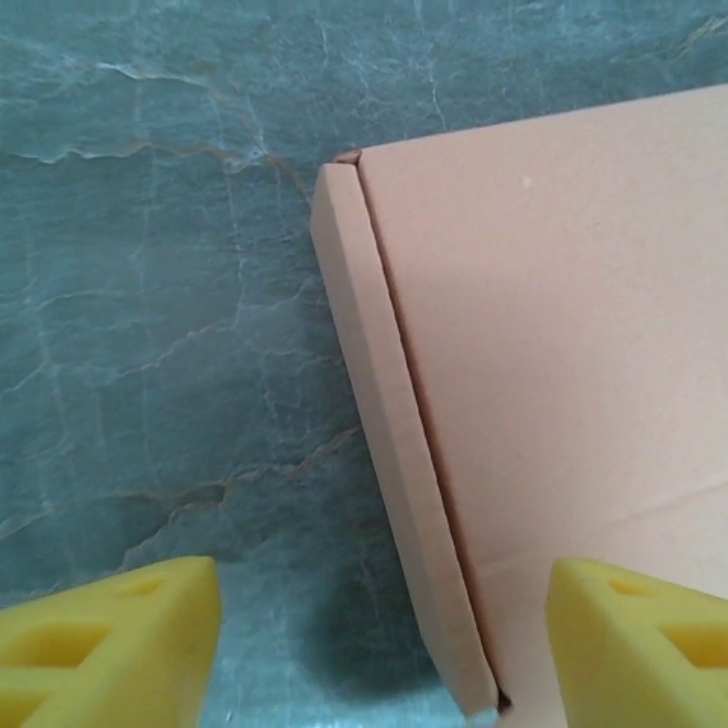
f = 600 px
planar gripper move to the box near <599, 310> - Right: 4.0 cm, up: 3.3 cm.
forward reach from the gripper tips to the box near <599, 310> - 3.5 cm.
